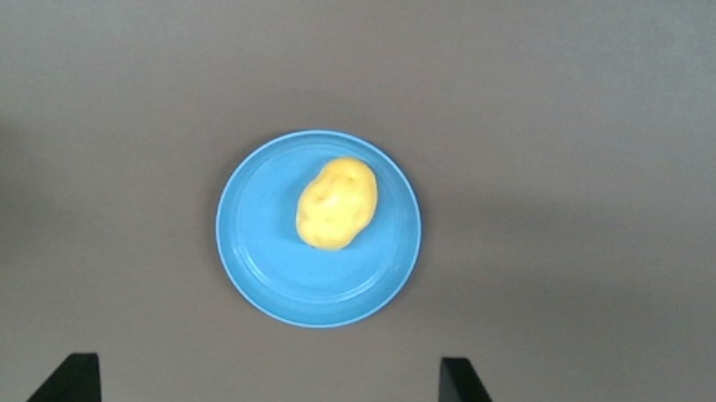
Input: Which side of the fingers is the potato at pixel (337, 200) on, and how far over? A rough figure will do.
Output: right by 0.04 m
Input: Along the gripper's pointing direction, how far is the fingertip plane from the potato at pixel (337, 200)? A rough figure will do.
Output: approximately 0.36 m
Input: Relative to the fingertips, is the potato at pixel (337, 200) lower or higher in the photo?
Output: higher
